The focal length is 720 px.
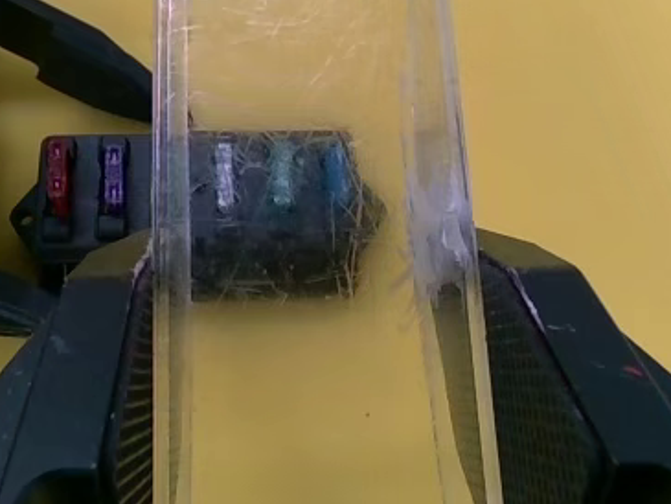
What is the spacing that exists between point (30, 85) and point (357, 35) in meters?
0.165

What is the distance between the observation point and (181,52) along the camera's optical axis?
3.78 inches

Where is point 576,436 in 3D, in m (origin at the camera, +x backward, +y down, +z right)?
(-0.066, 0.015, 0.020)

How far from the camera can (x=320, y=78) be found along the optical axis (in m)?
0.101

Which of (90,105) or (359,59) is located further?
(90,105)

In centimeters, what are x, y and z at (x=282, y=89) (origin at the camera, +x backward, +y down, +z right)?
(-10.0, -2.3, -0.7)

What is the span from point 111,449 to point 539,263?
4.8cm

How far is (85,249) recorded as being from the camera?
18.5 centimetres

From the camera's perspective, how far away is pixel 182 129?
93 millimetres

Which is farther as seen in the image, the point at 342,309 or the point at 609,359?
the point at 342,309

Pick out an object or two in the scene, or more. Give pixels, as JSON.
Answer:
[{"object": "clear cover", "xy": [300, 286]}]

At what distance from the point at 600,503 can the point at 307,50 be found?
0.066 metres

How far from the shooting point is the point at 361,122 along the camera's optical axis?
0.333ft

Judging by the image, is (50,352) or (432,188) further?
(432,188)

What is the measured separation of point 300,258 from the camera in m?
0.098

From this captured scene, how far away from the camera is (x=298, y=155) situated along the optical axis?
0.099m

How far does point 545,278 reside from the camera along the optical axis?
0.079 m
